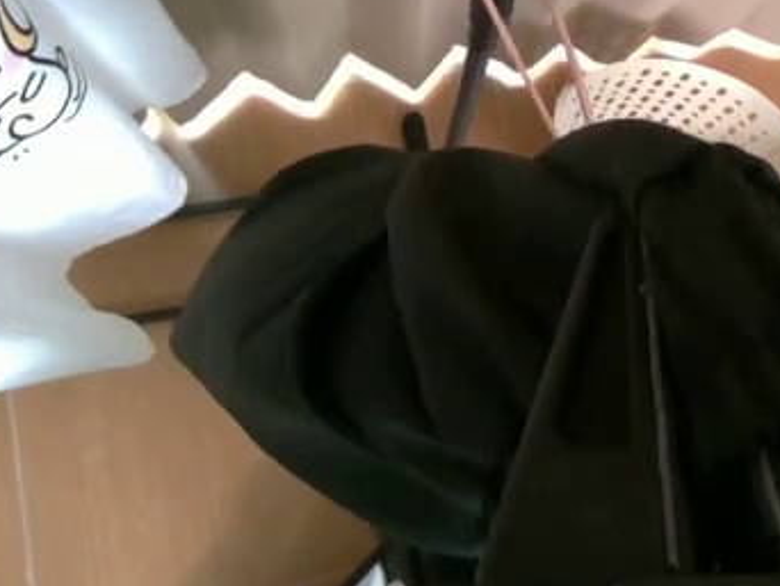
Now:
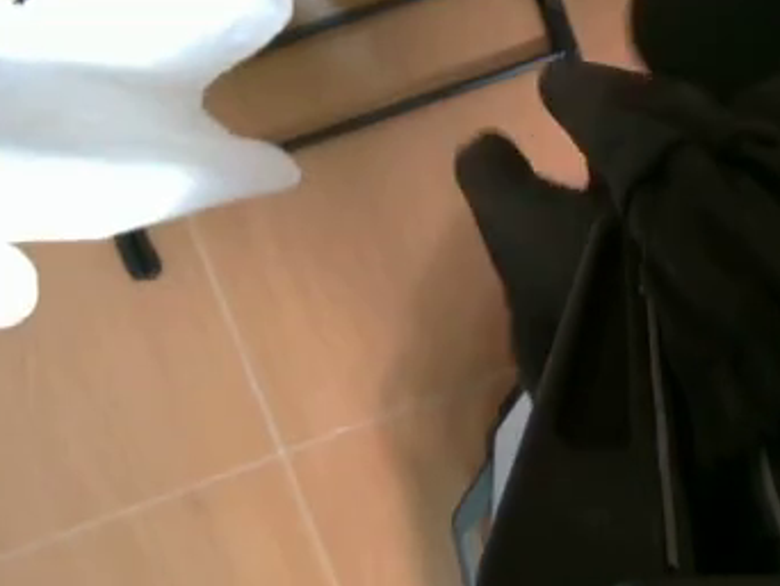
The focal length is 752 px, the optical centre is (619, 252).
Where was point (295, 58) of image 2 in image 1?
[171, 234]
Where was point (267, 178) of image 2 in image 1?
[118, 353]
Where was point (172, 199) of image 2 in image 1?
[12, 368]
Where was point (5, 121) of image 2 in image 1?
out of view
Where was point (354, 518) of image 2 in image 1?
out of view
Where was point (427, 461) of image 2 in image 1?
out of view
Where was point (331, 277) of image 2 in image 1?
[155, 457]
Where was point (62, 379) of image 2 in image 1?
out of view
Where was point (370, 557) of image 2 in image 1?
out of view
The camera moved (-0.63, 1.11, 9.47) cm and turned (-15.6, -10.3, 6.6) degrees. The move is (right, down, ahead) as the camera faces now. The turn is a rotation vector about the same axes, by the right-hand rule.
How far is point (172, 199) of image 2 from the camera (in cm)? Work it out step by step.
In image 1: (12, 368)
Lens distortion: too large to triangulate
Estimated depth ≈ 62.3 cm
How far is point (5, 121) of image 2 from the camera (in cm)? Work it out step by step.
In image 1: out of view, so can't triangulate
Estimated depth ≈ 46.7 cm
